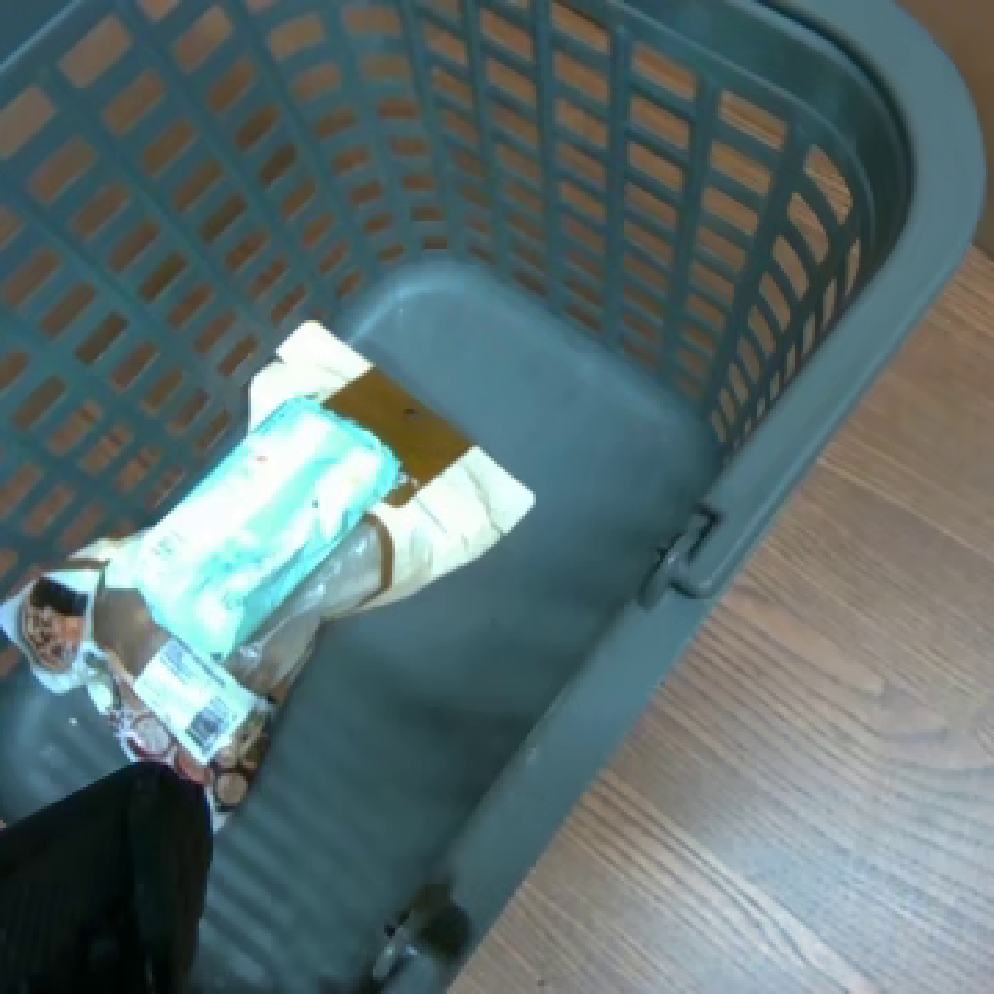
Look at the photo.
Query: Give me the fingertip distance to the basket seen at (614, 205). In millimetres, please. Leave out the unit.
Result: 323
